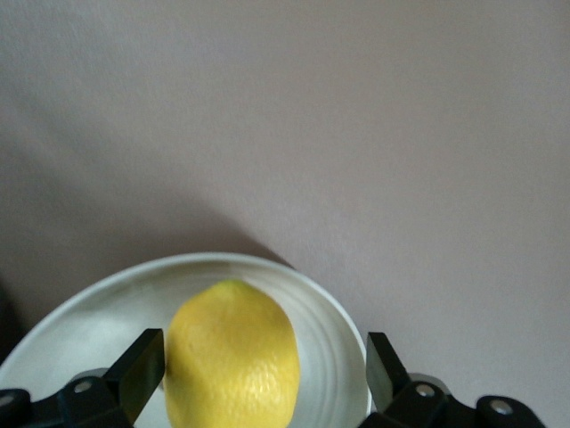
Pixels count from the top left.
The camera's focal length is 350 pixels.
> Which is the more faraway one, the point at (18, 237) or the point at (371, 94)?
It's the point at (371, 94).
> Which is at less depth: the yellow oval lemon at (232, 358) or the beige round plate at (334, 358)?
The yellow oval lemon is closest.
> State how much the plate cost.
I can't tell from the photo how much the plate cost.
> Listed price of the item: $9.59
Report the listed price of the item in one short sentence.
The listed price of the item is $9.59.
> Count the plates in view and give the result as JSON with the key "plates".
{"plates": 1}
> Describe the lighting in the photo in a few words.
Dim, with soft shadows.
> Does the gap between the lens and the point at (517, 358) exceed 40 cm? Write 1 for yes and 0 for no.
0
